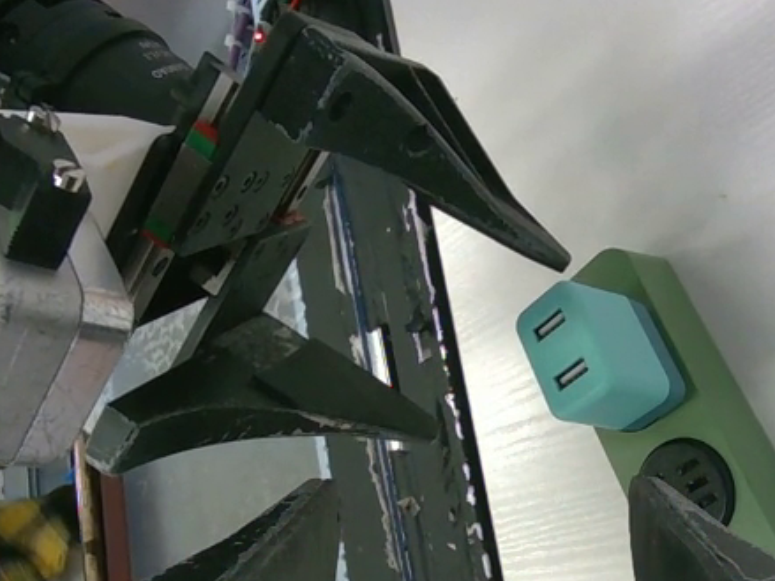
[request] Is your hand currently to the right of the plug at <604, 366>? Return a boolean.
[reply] False
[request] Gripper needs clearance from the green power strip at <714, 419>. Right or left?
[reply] Left.
